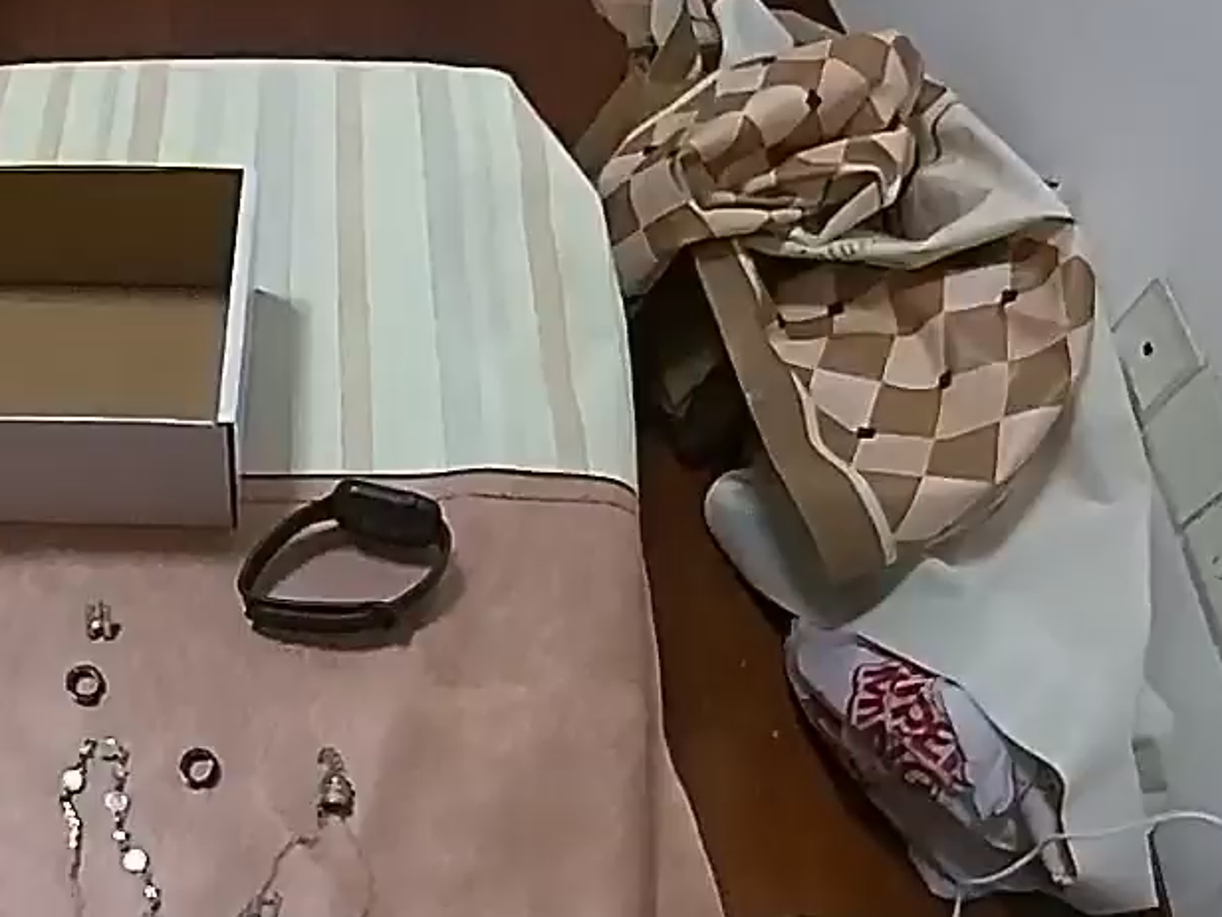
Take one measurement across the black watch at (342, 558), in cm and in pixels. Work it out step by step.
Actual span: about 7.4 cm
Edge pixels: (246, 558), (451, 558)
Span in the image = 451 - 246 = 205 px
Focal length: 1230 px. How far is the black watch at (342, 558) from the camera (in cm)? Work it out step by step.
Distance = focal length * actual span / span in the image = 1230 * 7.4 / 205 = 44.4 cm
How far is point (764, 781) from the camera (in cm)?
89.4
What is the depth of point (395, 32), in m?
1.227
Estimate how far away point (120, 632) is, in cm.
41.6
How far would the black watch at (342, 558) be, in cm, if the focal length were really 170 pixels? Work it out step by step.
Distance = focal length * actual span / span in the image = 170 * 7.4 / 205 = 6.1 cm
